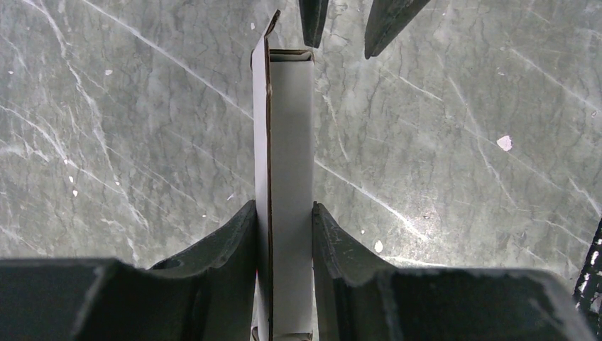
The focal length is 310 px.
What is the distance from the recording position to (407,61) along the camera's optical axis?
0.197 metres

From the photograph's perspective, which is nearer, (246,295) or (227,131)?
(246,295)

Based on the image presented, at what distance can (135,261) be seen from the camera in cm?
23.1

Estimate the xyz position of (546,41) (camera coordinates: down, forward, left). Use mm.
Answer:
(-81, 188, -153)

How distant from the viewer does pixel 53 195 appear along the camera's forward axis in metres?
0.230

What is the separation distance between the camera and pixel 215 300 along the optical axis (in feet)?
0.203

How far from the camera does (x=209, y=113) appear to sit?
8.36 inches

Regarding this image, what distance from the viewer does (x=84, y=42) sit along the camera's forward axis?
0.214m

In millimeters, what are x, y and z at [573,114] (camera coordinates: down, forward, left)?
(-37, 192, -173)

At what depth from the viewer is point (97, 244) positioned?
232 millimetres

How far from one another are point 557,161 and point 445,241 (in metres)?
0.087

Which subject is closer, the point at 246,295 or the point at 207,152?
the point at 246,295

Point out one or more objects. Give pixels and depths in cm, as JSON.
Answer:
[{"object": "bench", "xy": [461, 142], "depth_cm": 20.0}]

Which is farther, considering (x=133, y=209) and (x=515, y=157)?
(x=133, y=209)

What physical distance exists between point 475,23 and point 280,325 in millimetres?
207

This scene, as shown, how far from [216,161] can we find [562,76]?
0.759ft

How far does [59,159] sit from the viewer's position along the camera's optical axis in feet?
0.742

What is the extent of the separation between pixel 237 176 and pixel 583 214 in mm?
232
